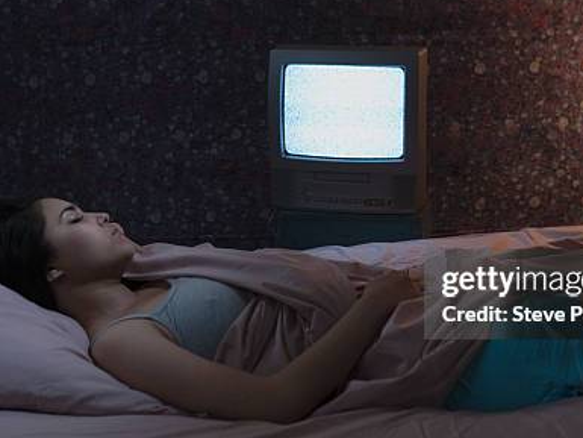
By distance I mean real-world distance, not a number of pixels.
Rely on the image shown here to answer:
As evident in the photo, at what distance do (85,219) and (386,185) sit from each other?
5.07 feet

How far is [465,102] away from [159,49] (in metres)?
1.13

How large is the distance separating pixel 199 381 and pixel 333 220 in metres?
1.93

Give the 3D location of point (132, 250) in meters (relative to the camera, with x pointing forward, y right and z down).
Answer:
(2.17, -0.29, 0.06)

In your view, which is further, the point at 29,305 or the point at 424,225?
the point at 424,225

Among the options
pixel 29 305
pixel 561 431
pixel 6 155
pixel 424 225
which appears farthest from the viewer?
pixel 6 155

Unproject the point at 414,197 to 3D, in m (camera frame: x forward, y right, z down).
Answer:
(3.57, 0.37, -0.06)

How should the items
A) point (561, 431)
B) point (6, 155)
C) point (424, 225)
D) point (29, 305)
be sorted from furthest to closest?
1. point (6, 155)
2. point (424, 225)
3. point (29, 305)
4. point (561, 431)

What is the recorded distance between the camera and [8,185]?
4.56 meters

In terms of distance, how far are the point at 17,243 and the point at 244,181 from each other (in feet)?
7.50

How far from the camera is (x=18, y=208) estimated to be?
2.19 meters

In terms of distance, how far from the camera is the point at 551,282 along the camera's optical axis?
207cm

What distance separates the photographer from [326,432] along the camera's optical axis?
1.76 meters

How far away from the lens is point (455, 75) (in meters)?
4.18

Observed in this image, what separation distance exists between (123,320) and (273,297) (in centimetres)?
27

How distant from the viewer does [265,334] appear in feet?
6.68

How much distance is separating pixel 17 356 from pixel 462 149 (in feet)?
8.51

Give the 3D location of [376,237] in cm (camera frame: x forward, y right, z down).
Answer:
(369, 26, 6)

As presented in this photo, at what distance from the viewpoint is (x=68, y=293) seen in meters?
2.15

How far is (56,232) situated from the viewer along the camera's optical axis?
6.99 feet

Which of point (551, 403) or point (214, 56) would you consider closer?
point (551, 403)

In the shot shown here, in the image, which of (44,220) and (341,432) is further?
(44,220)

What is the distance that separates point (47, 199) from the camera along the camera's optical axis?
2.21 meters
